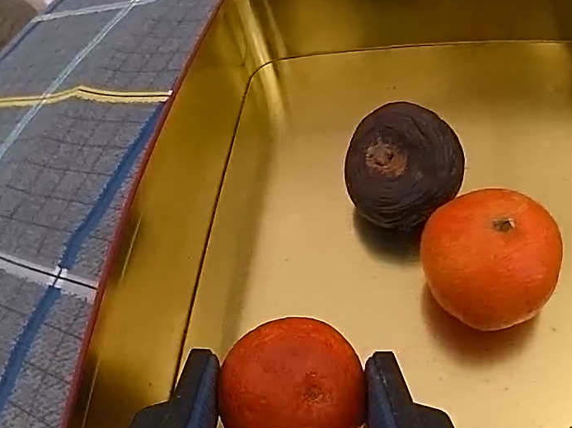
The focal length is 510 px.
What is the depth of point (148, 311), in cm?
13.6
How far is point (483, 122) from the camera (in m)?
0.18
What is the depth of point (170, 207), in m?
0.15
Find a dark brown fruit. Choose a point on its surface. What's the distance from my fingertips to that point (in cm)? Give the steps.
Where the fingertips would meet: at (286, 364), depth ≈ 13.1 cm
Dark brown fruit: at (402, 160), depth ≈ 15.1 cm
Ahead = object depth - fingertip depth = 15.1 - 13.1 = 2.0 cm
Right of the fingertips ≈ 3.5 cm
Down from the fingertips ≈ -5.7 cm
Distance = sqrt(ahead^2 + right^2 + down^2) = sqrt(2.0^2 + 3.5^2 + (-5.7)^2) = 7.0 cm
